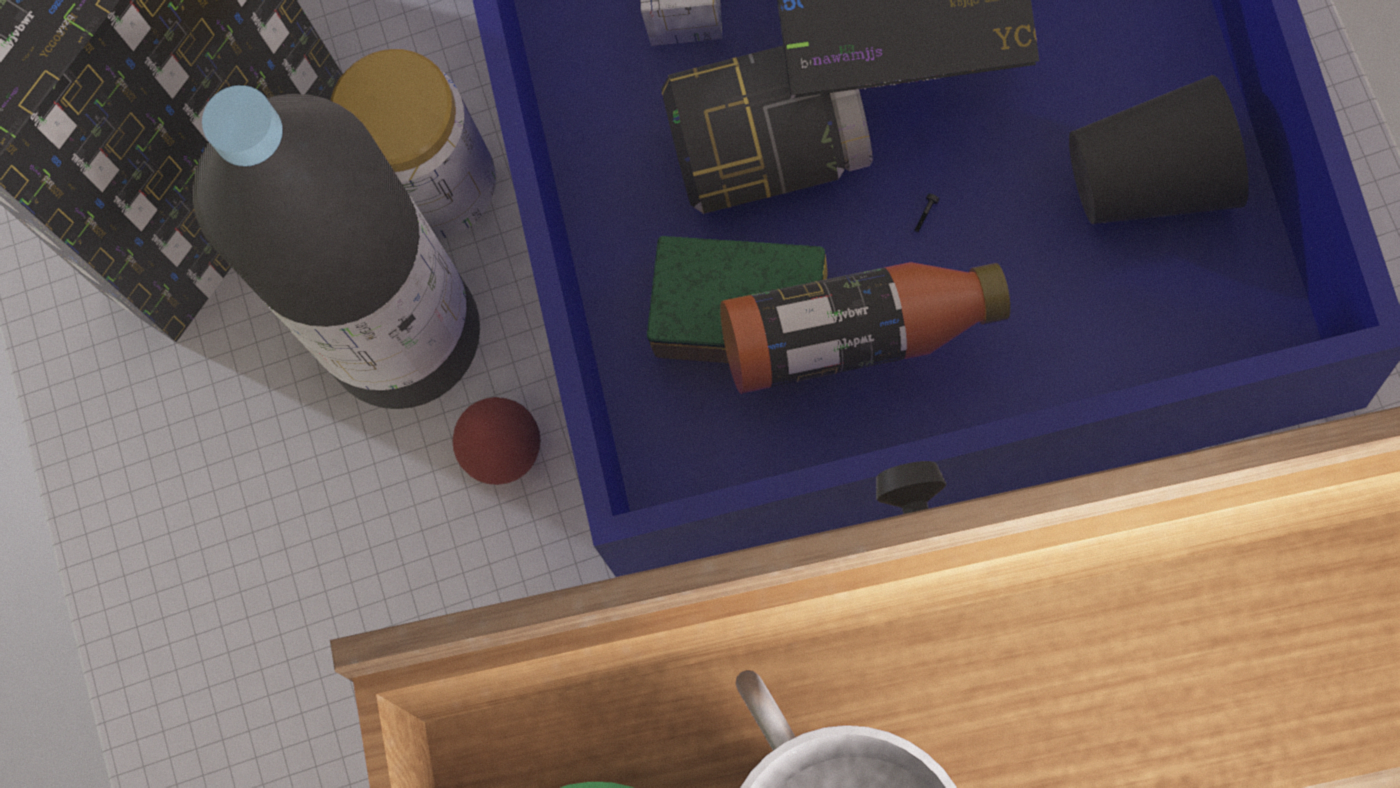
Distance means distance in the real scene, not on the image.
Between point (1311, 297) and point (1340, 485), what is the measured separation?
1.232ft

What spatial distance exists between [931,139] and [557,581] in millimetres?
316

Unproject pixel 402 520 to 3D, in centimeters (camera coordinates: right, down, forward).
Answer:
(-16.0, 6.8, 123.1)

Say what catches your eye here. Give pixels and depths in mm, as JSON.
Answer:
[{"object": "cup", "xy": [1162, 157], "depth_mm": 1172}, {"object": "bottle", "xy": [856, 321], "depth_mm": 1148}]

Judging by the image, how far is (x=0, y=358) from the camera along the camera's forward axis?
2241 millimetres

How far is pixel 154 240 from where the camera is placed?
1183 millimetres

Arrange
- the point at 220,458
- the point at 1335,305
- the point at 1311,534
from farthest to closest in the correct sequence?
the point at 220,458 → the point at 1335,305 → the point at 1311,534

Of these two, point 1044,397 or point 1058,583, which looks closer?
point 1058,583

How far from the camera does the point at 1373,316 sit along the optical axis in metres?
1.092

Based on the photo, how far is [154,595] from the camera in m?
1.233

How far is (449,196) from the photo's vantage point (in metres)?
1.216

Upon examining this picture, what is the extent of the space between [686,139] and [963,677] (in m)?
0.380

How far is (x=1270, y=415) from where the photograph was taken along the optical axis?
3.807ft

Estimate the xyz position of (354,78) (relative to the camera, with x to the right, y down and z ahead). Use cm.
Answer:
(-17.7, -16.2, 117.4)

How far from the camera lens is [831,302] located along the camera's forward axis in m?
1.150

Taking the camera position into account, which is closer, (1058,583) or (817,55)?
(1058,583)

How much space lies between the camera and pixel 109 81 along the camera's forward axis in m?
1.062

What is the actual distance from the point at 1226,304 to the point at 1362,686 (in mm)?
348
